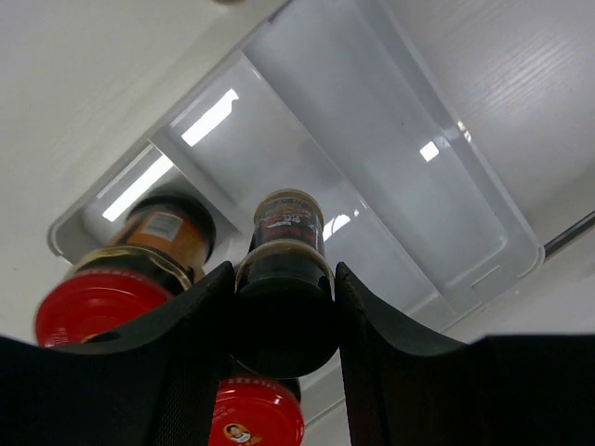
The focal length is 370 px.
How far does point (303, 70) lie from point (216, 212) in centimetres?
12.3

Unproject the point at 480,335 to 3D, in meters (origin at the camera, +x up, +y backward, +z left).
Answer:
(-0.106, -0.352, -0.177)

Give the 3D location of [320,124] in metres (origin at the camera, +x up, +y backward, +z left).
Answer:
(0.075, -0.267, -0.017)

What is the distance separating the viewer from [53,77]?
0.804 feet

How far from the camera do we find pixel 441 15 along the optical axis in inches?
9.85

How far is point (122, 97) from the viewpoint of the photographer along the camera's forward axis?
0.253 metres

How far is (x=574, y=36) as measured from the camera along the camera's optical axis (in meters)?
0.262

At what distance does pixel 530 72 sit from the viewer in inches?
10.58

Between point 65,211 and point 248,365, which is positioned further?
point 65,211

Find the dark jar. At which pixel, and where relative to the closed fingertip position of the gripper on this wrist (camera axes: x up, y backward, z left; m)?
[286,232], offset (0.014, -0.008, -0.001)

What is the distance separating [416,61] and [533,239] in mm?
162

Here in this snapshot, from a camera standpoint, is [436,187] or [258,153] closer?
[258,153]

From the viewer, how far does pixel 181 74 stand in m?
0.251

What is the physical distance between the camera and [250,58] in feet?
0.810

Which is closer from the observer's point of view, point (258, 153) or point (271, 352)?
point (271, 352)

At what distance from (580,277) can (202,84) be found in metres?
0.369

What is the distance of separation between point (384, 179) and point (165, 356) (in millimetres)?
243

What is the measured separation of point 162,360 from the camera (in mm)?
70
